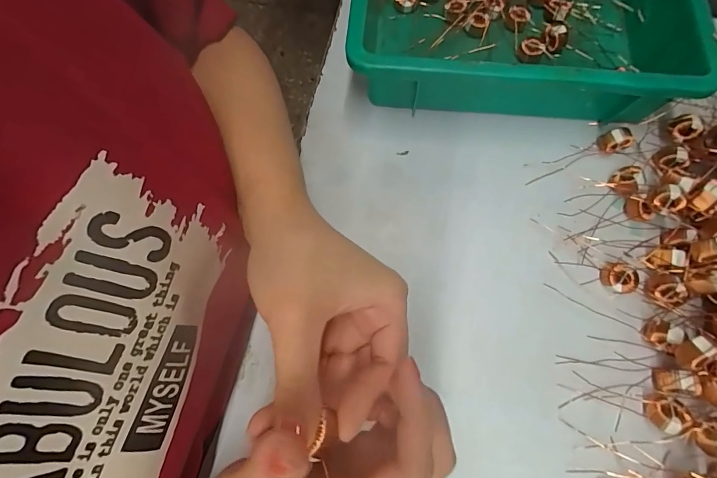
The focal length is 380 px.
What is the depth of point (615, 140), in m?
0.327
